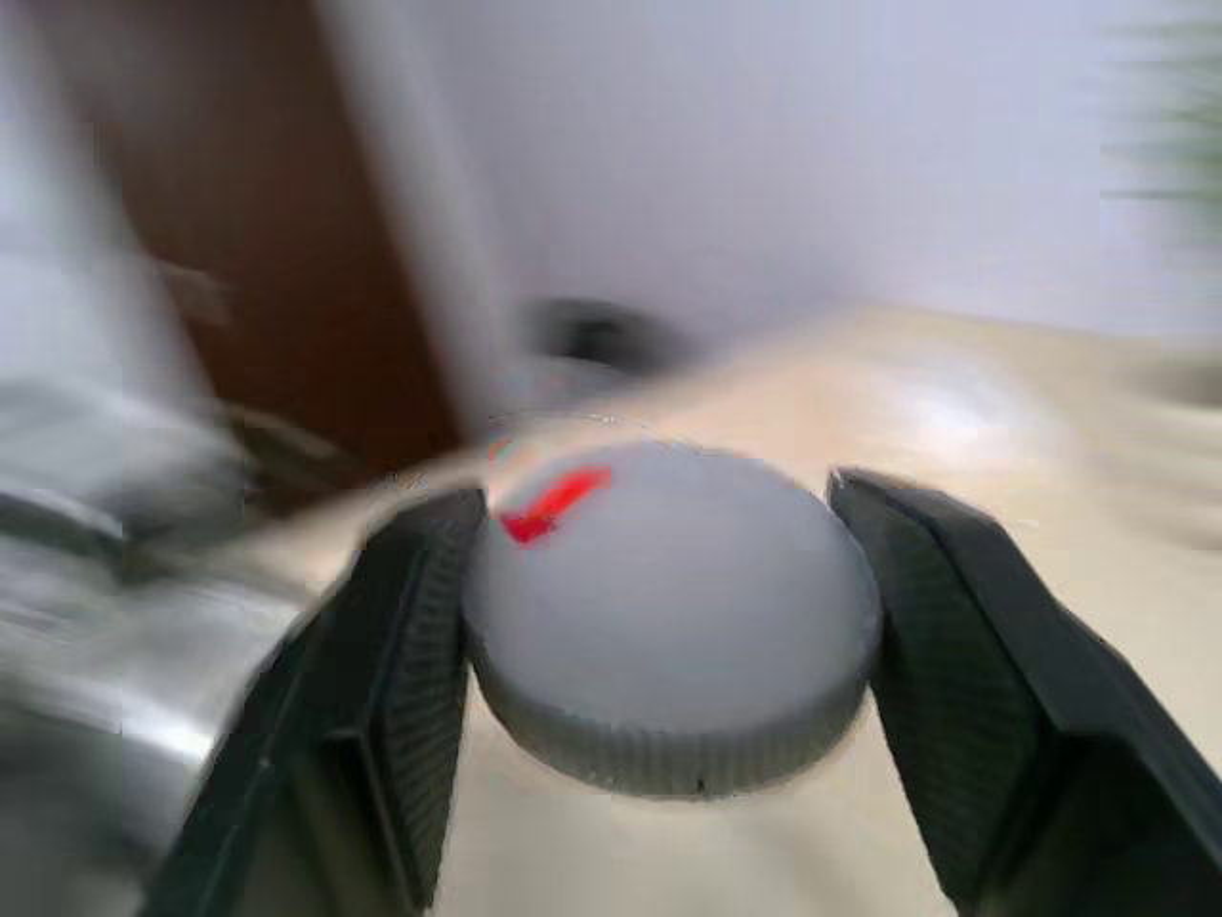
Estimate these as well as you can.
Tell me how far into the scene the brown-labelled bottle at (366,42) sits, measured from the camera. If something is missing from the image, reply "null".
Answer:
null
